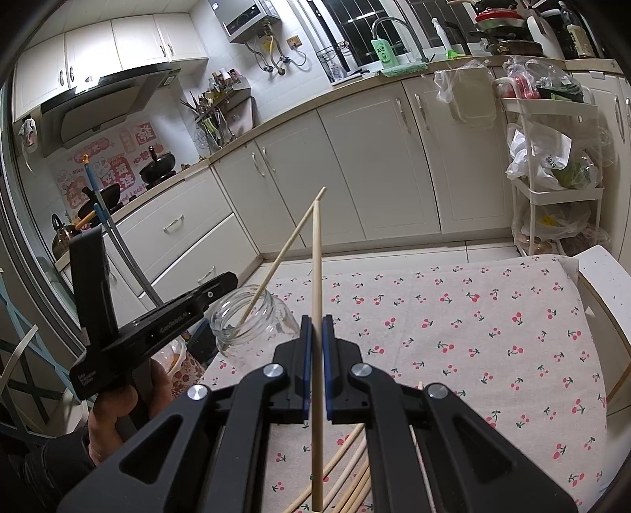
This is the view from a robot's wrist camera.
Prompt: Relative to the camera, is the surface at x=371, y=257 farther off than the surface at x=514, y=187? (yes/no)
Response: Yes

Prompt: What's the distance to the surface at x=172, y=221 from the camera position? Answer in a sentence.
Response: From where the picture was taken, the surface at x=172, y=221 is about 41.5 in away.

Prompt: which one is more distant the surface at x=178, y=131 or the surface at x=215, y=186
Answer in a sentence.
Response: Of the two, the surface at x=178, y=131 and the surface at x=215, y=186, the farther is the surface at x=178, y=131.

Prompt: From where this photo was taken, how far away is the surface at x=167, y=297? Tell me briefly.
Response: The depth of the surface at x=167, y=297 is 40.1 in.

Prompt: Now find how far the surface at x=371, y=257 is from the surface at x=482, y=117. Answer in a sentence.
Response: The distance from the surface at x=482, y=117 to the surface at x=371, y=257 is 32.3 in.

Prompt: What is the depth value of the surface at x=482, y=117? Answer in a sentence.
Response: From the viewpoint of this photo, the surface at x=482, y=117 is 20.8 in away.

